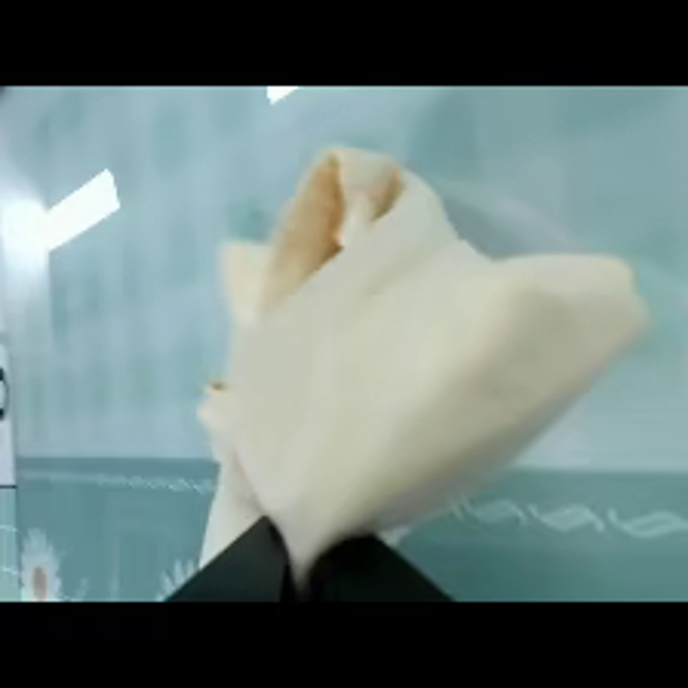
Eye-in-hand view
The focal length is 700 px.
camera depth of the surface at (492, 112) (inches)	11.2
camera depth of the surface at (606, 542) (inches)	10.4
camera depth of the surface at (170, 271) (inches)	19.3
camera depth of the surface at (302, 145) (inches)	14.7
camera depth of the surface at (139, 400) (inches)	21.4
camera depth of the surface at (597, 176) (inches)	9.9
